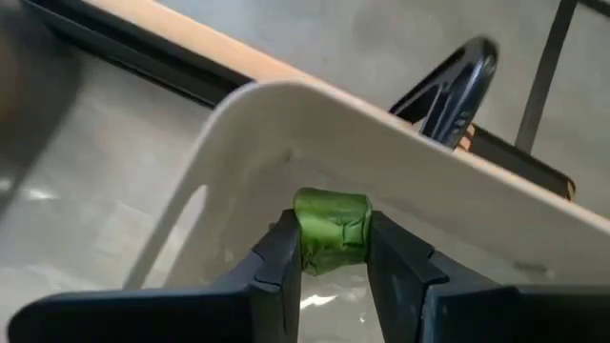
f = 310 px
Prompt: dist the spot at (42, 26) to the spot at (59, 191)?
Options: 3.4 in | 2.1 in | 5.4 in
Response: 3.4 in

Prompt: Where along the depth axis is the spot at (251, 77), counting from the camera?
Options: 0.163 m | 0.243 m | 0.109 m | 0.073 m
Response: 0.163 m

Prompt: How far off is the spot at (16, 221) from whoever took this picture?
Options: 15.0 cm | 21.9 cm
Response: 15.0 cm

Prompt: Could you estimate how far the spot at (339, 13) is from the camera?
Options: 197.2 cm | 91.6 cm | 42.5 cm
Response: 91.6 cm

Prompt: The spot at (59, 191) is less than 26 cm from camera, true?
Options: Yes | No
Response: Yes

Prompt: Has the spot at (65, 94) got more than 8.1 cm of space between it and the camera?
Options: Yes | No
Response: Yes

